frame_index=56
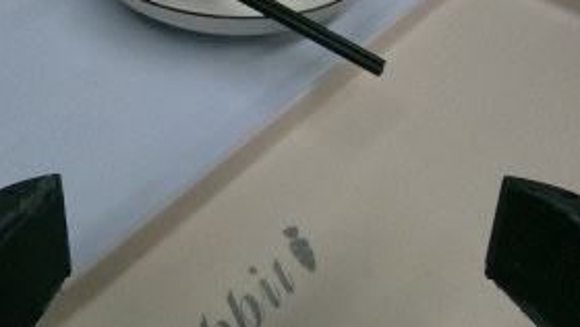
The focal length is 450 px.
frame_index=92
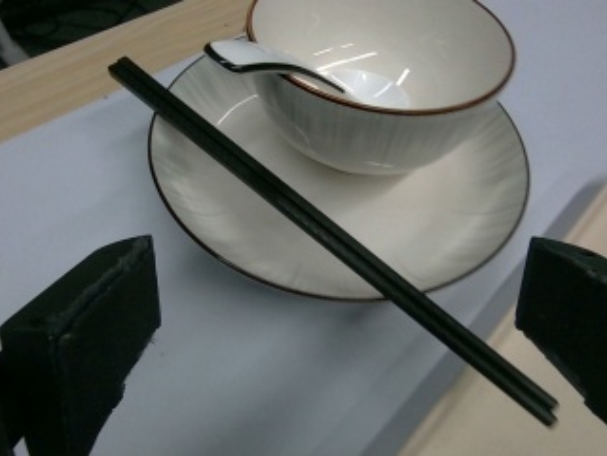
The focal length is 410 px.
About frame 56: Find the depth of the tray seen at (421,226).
Approximately 7.9 inches

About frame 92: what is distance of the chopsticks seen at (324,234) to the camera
Approximately 6.0 inches

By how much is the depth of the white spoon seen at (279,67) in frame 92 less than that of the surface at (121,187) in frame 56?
2.0 inches

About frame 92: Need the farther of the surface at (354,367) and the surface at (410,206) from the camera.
The surface at (410,206)

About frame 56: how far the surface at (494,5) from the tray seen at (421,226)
Approximately 7.2 inches

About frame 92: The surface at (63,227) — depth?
Approximately 7.7 inches

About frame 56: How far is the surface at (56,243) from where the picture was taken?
Approximately 3.1 inches

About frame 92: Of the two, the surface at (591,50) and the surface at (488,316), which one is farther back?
The surface at (591,50)

